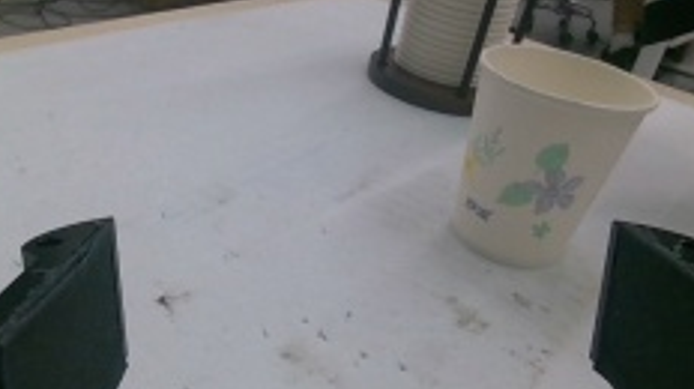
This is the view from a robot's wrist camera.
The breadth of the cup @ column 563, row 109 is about 5.7 cm.
